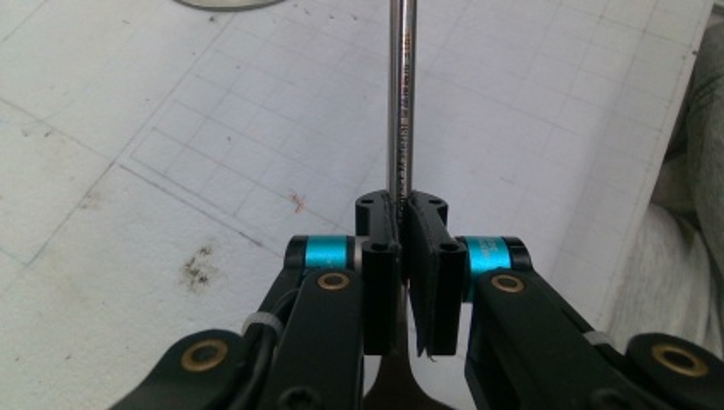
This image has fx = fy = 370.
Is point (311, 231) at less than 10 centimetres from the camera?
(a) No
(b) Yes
a
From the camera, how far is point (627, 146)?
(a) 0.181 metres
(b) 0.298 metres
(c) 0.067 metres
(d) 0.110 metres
a
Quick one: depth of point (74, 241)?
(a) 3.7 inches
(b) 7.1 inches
b
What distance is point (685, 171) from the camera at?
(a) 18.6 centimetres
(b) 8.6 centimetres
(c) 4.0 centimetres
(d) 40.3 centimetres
a
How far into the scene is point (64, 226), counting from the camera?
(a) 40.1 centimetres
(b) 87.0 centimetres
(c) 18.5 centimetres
c
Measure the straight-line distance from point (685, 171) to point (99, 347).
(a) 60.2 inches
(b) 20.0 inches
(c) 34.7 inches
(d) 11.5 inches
d
